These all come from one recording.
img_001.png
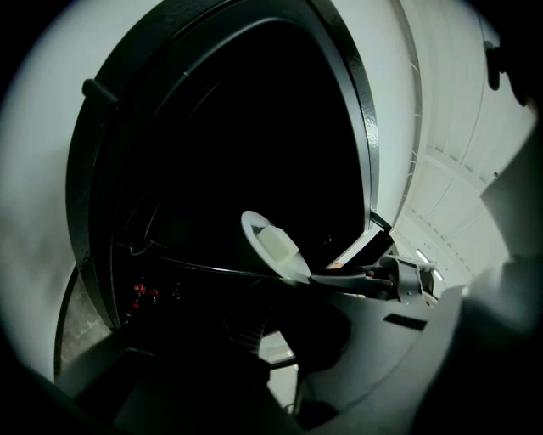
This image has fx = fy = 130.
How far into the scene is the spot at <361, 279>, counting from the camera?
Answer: 0.133 m
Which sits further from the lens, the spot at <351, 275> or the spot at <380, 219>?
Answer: the spot at <380, 219>
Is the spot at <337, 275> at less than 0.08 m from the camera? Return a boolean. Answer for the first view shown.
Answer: false
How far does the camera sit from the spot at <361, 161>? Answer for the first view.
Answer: 0.088 m
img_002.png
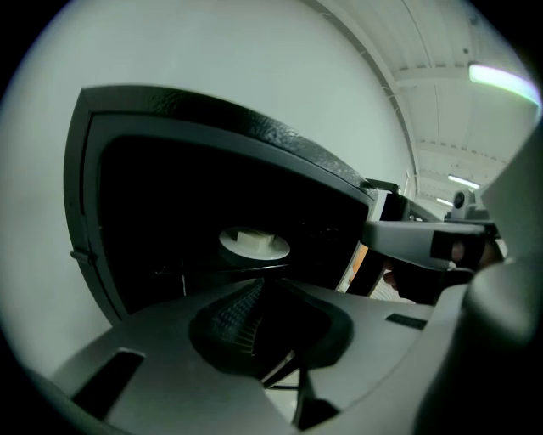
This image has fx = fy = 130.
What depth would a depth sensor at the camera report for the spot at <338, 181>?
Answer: 0.119 m
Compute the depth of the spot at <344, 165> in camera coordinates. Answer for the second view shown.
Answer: 0.117 m
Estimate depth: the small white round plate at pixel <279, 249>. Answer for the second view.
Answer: 0.258 m
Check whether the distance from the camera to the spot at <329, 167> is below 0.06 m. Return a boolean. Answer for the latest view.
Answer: false
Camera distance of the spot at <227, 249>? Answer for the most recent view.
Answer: 0.208 m
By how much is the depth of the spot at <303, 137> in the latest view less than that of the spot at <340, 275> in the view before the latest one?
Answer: 0.069 m
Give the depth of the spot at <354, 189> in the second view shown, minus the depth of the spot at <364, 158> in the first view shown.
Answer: 0.055 m
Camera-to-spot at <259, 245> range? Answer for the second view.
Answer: 0.235 m
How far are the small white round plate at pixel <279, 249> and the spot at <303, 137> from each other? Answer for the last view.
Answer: 0.214 m
